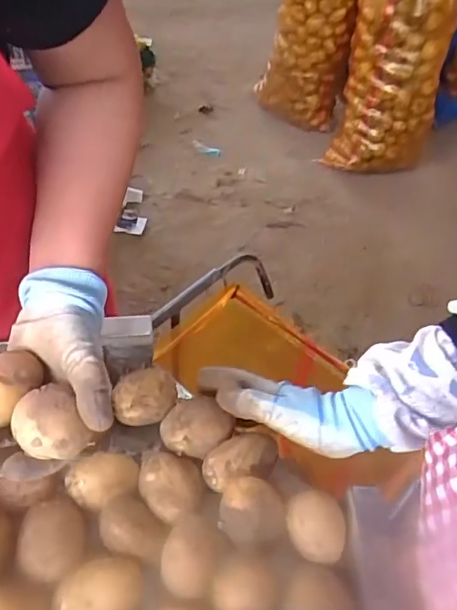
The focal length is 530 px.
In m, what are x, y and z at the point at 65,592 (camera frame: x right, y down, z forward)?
(-0.122, 0.216, 0.388)

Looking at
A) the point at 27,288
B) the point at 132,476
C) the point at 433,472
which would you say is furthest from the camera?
the point at 132,476

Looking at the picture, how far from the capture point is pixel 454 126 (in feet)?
6.276

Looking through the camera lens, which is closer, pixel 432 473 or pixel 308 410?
pixel 432 473

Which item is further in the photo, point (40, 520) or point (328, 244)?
point (328, 244)

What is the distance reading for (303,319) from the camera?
58.56 inches

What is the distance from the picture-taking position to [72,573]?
0.407 meters

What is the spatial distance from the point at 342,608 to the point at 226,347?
2.632ft

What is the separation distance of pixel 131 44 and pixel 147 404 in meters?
0.298

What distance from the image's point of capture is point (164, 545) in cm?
42.4

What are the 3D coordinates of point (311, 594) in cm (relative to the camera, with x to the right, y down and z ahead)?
(6.3, 22.3, 40.3)

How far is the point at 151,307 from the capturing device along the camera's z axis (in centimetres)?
150.1

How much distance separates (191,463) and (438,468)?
0.747ft

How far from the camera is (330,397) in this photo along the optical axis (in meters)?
0.452

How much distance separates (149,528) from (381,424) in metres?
0.208

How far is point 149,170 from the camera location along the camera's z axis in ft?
5.874

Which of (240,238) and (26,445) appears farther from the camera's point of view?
(240,238)

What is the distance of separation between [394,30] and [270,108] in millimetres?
549

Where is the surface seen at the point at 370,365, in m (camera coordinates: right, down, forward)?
(0.120, 0.051, 0.452)

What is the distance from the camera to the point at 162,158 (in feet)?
6.061

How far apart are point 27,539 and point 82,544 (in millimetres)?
44

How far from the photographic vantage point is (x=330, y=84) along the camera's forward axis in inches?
73.36

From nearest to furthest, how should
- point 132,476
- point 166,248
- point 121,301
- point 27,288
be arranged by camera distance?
point 27,288 < point 132,476 < point 121,301 < point 166,248
